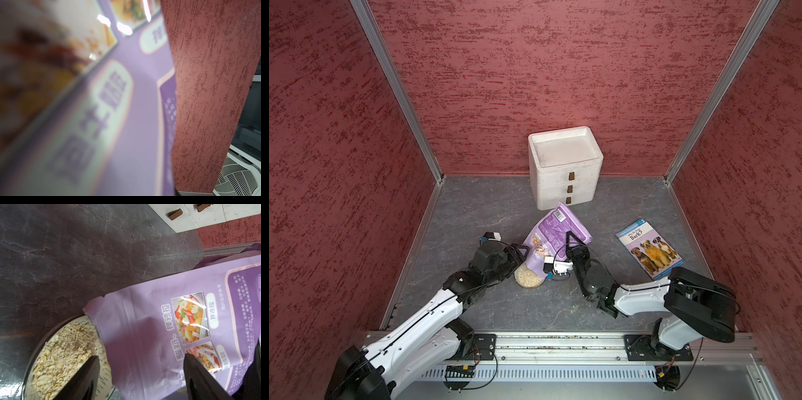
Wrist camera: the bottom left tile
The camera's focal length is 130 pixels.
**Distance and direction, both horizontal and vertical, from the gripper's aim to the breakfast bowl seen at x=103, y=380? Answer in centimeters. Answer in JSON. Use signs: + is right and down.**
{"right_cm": -5.2, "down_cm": 10.0}

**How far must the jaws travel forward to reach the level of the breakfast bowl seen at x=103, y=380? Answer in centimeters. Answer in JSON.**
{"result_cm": 4.5}

